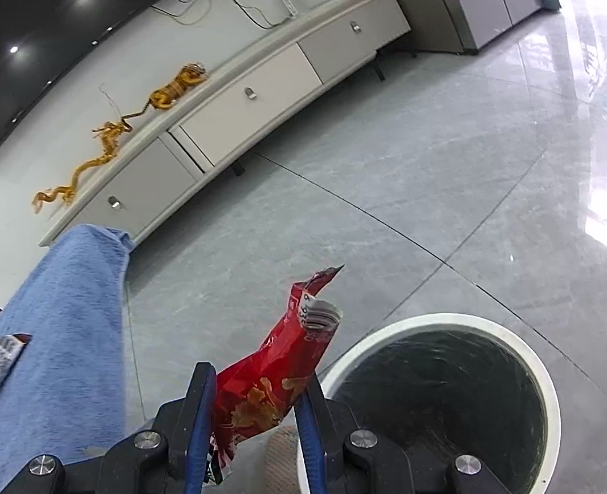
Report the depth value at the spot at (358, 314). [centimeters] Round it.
72

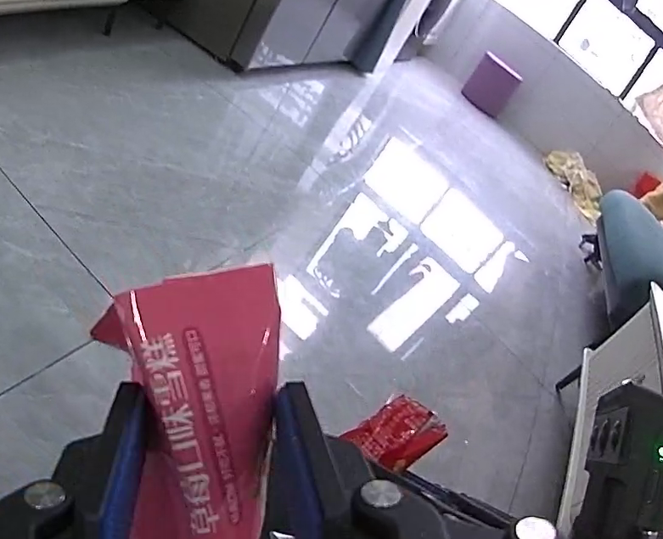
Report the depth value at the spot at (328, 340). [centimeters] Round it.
104

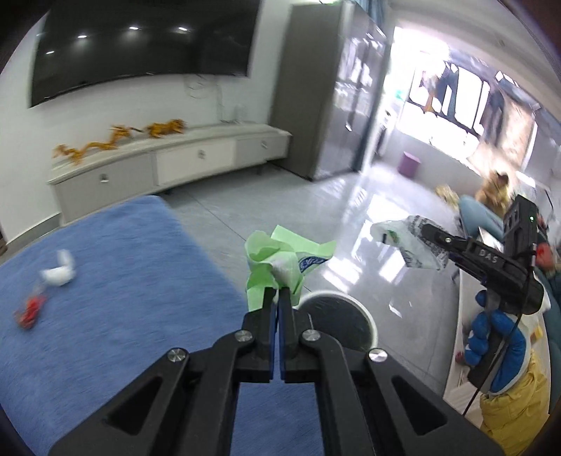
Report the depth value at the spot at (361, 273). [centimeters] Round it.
106

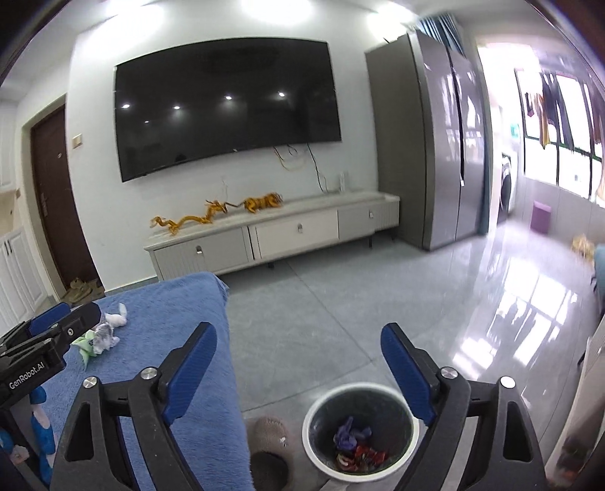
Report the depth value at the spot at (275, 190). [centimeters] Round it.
161

